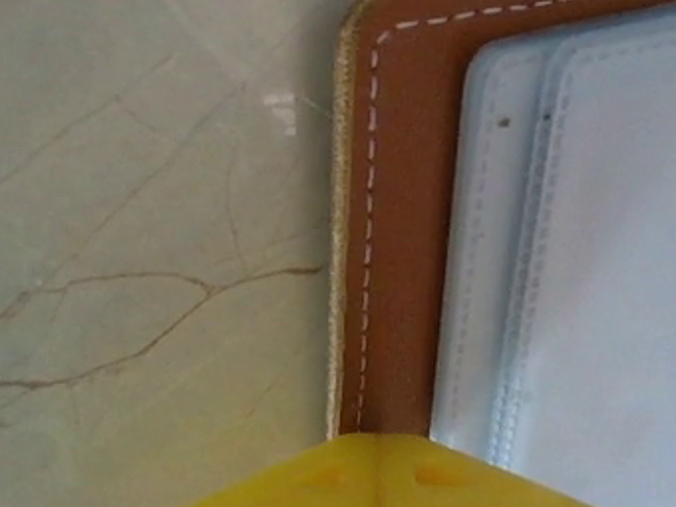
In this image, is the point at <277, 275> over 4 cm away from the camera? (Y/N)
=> Y
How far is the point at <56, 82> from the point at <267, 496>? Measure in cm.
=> That's roughly 4.3 cm.
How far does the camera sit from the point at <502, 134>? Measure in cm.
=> Around 7.3 cm.
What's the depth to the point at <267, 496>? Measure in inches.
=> That's 3.0 in.
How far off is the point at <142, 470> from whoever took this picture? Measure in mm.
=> Roughly 88 mm.
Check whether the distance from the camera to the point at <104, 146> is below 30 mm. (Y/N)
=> N
